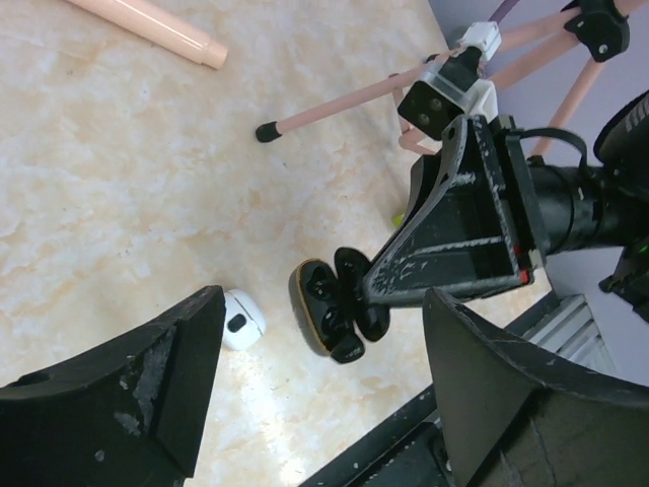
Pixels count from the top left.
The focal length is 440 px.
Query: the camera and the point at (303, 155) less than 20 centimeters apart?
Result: no
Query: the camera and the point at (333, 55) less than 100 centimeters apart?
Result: yes
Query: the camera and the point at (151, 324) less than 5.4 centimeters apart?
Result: no
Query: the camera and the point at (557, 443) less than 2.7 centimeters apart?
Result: no
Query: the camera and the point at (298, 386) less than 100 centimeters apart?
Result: yes
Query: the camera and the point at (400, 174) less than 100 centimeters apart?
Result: yes
